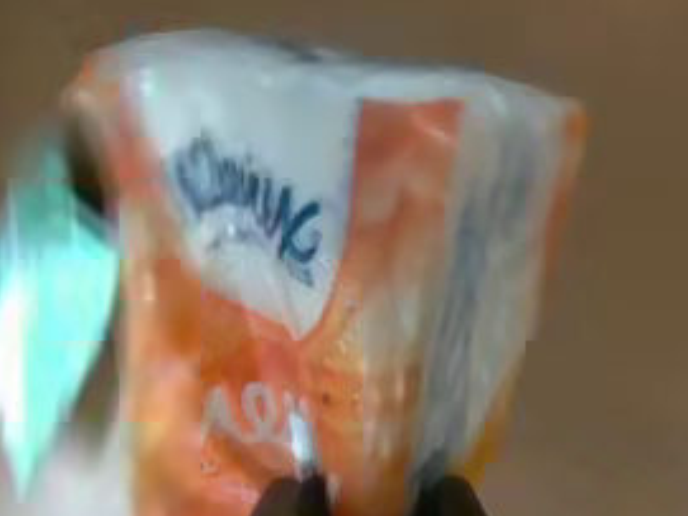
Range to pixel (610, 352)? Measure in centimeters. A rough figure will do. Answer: About 23 centimeters
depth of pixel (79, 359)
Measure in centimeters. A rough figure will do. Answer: About 35 centimeters
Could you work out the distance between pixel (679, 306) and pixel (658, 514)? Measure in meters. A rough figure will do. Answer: About 0.06 meters
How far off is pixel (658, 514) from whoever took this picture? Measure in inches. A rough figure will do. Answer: About 9 inches
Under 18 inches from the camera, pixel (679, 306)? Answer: Yes
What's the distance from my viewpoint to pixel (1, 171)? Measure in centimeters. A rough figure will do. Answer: About 39 centimeters
